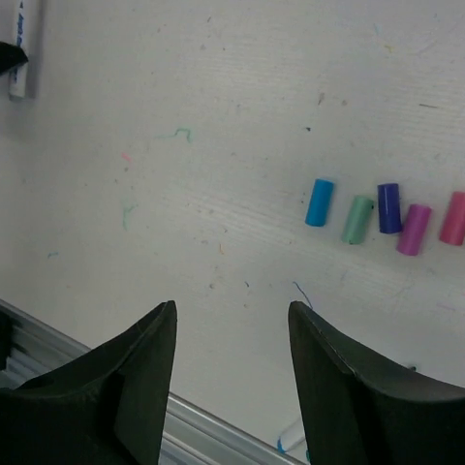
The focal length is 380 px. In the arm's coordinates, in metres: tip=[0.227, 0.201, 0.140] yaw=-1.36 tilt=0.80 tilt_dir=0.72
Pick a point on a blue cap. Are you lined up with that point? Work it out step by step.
Blue cap: pixel (323, 188)
Spot straight below the gripper: (317, 231)
Gap right in the picture ≈ 0.004 m
Gap up in the picture ≈ 0.030 m
Picture right, in the arm's axes = (cos(yaw), sin(yaw)) = (cos(-1.36), sin(-1.36)) = (0.209, -0.978)
Picture up, in the arm's axes = (-sin(yaw), cos(yaw)) = (0.978, 0.209)
Move = gap right × picture right + gap up × picture up = 0.004 × (0.209, -0.978) + 0.030 × (0.978, 0.209) = (0.030, 0.002) m
Target = tip + move = (0.227, 0.201) + (0.030, 0.002) = (0.257, 0.203) m
Distance to move = √(0.030² + 0.002²) = 0.030 m
Lined up (within 0.02 m)? 0.030 ≥ 0.02, so no
